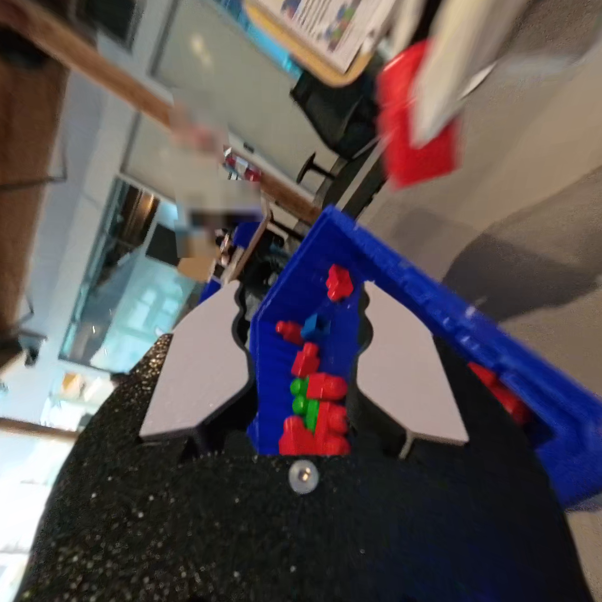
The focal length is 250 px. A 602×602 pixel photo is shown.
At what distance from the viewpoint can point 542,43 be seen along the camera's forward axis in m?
0.10

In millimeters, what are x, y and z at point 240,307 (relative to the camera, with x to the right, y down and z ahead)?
(-25, 3, 105)

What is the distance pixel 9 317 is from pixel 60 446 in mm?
2363

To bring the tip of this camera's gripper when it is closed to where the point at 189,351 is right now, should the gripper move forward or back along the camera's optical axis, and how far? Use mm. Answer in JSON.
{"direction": "back", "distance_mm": 61}

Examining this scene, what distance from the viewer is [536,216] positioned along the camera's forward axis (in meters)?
0.23

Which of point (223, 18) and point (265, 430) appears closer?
point (265, 430)

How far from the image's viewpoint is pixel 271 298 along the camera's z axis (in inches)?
19.44

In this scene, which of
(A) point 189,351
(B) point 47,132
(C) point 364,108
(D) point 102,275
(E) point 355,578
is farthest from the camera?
(D) point 102,275

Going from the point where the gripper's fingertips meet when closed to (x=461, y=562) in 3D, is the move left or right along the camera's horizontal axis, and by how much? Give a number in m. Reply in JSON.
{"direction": "right", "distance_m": 0.025}

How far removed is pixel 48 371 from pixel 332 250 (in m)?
6.57

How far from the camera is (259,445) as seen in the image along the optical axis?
294mm

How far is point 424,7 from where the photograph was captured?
122mm

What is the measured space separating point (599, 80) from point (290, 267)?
1.344 ft

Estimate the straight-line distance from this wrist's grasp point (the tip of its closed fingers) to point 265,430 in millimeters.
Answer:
244

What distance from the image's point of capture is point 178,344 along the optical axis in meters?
0.09

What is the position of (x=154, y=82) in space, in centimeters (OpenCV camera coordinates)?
(-168.5, -251.6, 291.0)

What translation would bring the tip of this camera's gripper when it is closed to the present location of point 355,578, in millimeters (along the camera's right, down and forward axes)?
(8, 51, -106)

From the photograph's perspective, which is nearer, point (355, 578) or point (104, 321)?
point (355, 578)

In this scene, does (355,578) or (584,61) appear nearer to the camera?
(355,578)

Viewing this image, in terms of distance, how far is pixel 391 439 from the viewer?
6.5cm

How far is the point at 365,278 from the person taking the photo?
0.42 metres

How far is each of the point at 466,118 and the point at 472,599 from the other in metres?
0.52

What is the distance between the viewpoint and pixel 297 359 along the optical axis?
16.63 inches

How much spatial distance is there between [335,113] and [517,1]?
178.4 cm

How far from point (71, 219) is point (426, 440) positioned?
486.0 cm

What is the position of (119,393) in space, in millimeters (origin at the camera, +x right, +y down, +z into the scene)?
(-50, 25, 69)

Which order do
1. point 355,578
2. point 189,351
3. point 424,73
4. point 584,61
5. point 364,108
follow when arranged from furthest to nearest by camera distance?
point 364,108 → point 584,61 → point 424,73 → point 189,351 → point 355,578
